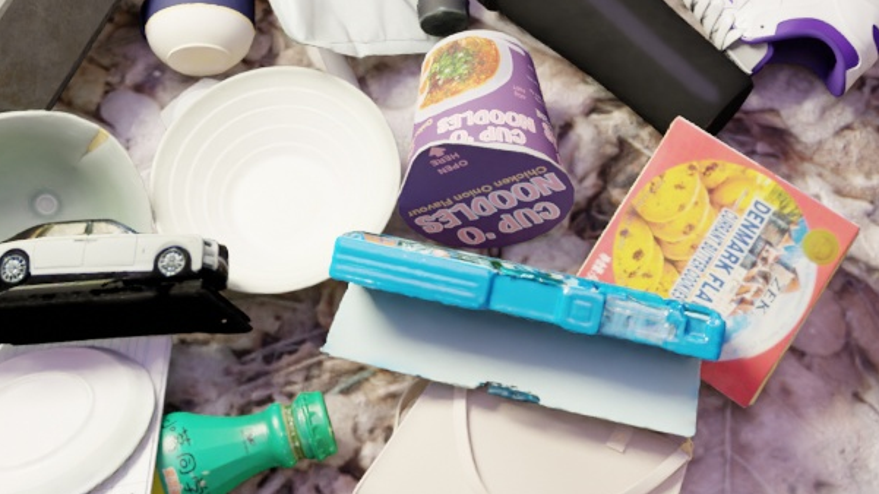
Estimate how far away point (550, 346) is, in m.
0.809
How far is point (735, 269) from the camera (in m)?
0.891
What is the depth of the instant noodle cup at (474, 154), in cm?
95.2
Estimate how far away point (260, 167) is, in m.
0.934
